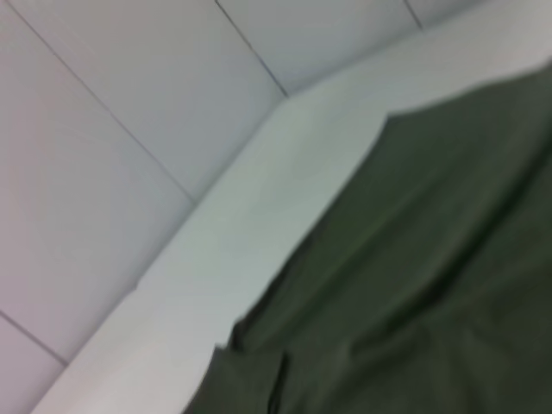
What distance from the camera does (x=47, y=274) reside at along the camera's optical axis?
88.6cm

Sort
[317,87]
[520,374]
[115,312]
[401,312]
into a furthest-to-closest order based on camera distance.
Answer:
[317,87]
[115,312]
[401,312]
[520,374]

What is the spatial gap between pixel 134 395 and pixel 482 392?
0.432 metres

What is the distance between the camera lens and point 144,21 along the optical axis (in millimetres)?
1039

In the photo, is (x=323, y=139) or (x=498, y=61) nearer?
(x=498, y=61)

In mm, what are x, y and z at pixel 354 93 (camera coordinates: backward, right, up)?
(-930, 130, 206)

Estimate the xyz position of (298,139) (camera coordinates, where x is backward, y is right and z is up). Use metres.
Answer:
(-0.935, 0.033, 0.126)

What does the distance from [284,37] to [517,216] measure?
828 mm

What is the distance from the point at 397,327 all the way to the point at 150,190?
0.734 m

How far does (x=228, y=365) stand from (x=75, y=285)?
512mm

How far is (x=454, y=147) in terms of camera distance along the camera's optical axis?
55.4cm

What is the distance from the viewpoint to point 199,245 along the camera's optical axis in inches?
33.83

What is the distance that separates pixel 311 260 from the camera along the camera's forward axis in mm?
572

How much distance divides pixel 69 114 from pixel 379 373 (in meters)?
0.772

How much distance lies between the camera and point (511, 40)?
669mm

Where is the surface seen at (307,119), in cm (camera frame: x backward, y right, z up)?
(-99.8, 5.1, 17.3)

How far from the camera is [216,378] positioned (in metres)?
0.498

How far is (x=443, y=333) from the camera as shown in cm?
36.4

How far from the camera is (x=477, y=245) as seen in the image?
1.360 ft

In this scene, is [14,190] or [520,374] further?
[14,190]

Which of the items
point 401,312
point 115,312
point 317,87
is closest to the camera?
point 401,312

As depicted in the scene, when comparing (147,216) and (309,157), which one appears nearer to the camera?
(309,157)

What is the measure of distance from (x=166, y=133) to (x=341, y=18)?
0.416 m
